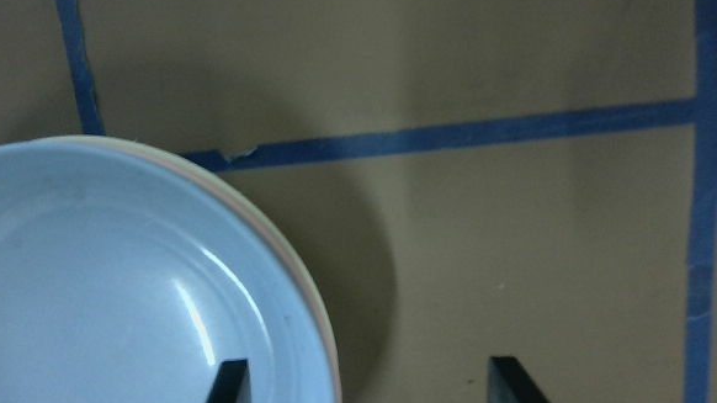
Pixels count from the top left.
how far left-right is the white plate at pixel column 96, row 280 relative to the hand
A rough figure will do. Left: 114 mm.
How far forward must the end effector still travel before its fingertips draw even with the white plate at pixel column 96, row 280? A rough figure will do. 97 mm.
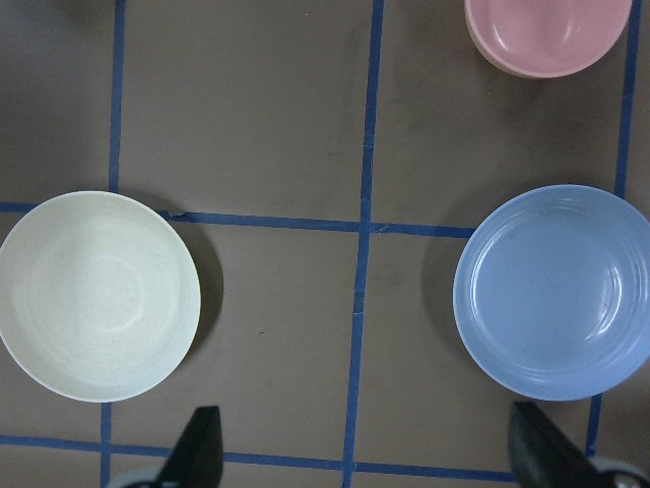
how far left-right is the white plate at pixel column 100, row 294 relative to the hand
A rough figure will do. Left: 236 mm.
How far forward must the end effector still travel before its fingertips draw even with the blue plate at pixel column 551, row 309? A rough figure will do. 292 mm.
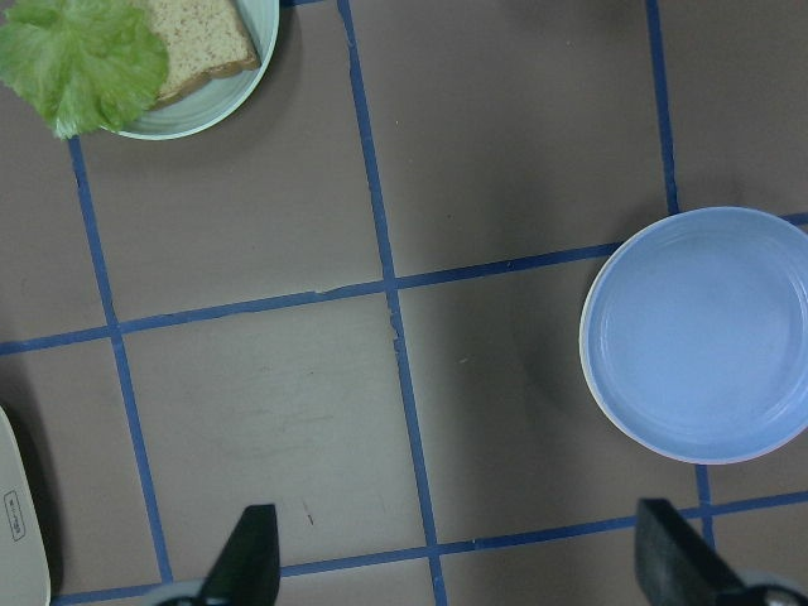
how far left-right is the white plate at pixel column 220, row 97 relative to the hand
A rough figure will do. Left: 167 mm.
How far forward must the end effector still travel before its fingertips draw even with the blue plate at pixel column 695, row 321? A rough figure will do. 332 mm.
